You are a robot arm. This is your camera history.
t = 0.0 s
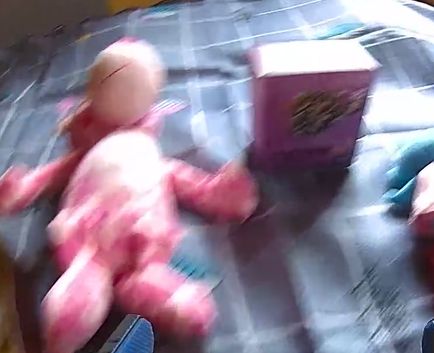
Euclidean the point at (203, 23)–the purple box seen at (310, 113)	44.5 cm
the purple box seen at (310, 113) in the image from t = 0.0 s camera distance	29.6 cm
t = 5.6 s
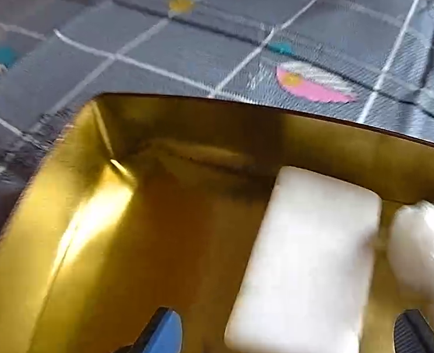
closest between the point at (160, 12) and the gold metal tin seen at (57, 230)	The gold metal tin seen at (57, 230)
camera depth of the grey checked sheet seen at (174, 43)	30.2 cm
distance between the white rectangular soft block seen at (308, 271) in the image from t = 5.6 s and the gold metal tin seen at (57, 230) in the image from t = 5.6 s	13.0 cm
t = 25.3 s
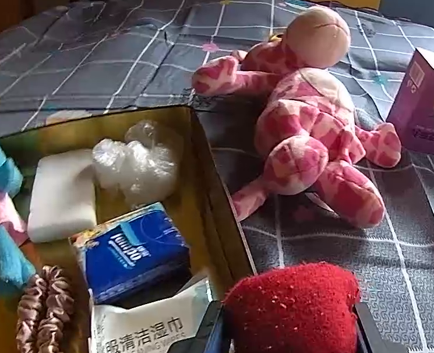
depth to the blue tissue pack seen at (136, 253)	22.2 cm
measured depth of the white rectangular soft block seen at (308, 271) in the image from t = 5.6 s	15.0 cm
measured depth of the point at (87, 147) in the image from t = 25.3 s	32.8 cm
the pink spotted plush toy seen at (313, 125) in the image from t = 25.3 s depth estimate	27.8 cm
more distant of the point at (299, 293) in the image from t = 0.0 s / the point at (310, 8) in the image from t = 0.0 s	The point at (310, 8) in the image from t = 0.0 s
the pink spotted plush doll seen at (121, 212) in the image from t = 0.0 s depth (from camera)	23.1 cm
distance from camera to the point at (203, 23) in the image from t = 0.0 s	65.2 cm
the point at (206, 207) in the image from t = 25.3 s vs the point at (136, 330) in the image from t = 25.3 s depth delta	10.0 cm
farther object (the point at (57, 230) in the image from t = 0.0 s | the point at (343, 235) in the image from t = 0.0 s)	The point at (343, 235) in the image from t = 0.0 s
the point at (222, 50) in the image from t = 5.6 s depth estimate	29.2 cm
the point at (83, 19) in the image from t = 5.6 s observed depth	33.3 cm
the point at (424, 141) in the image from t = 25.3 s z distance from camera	38.0 cm
